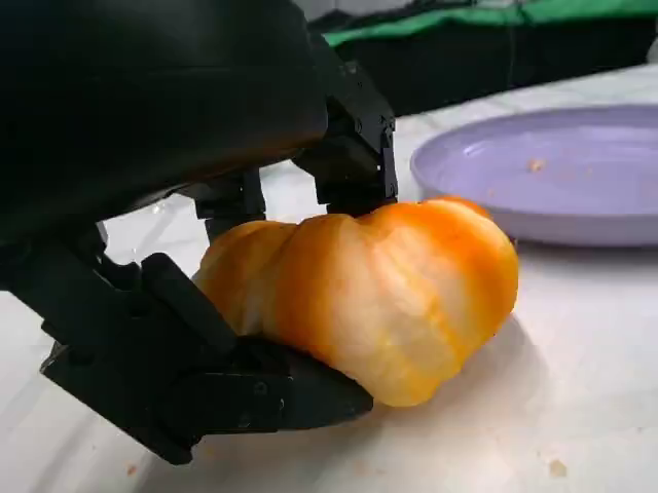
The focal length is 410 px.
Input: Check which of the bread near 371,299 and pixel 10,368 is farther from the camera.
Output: pixel 10,368
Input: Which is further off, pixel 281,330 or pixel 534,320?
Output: pixel 534,320
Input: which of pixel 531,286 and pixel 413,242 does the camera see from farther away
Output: pixel 531,286
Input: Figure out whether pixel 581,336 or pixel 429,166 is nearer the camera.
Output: pixel 581,336
